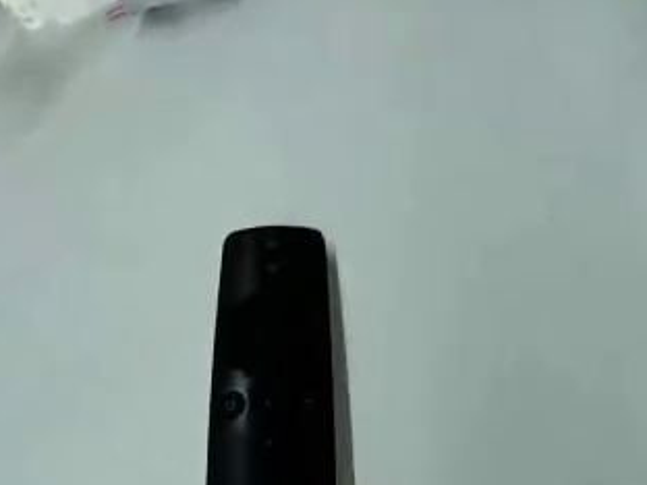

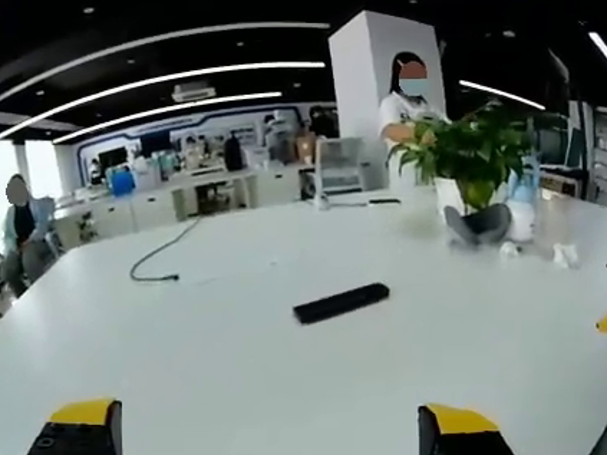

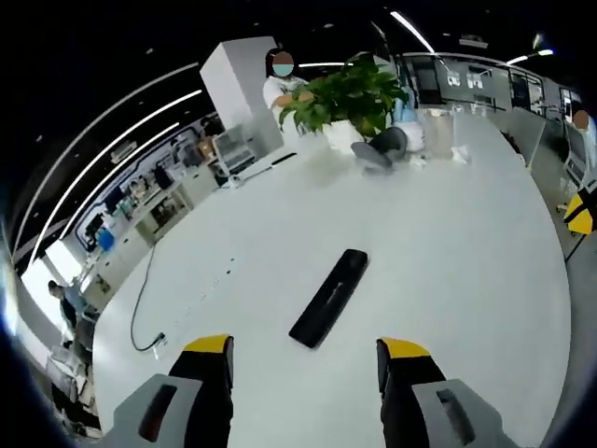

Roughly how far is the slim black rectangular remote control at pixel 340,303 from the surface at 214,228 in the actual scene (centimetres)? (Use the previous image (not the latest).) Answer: 62.1
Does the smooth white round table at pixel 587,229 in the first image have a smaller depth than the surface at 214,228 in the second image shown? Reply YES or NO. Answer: YES
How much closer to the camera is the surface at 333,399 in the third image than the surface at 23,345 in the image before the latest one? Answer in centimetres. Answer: 18.7
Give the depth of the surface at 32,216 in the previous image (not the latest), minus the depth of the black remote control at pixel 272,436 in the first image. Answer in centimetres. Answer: 182.7
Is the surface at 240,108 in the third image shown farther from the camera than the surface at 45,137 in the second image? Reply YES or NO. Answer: NO
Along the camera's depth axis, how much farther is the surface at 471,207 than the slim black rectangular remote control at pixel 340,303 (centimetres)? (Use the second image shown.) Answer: 25.2
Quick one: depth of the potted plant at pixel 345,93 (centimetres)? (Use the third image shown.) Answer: 40.4
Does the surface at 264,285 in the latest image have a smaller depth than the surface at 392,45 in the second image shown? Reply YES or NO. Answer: YES
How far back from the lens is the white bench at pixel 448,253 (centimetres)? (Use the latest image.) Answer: 23.1
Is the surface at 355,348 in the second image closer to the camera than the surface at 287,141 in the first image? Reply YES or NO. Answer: NO
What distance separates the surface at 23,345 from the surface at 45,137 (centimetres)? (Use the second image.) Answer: 605.5
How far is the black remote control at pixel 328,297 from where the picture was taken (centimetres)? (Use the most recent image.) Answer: 24.3
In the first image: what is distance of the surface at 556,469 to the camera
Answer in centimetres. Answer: 11.3
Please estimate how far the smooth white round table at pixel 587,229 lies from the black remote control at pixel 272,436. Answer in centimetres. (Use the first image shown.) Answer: 14.8
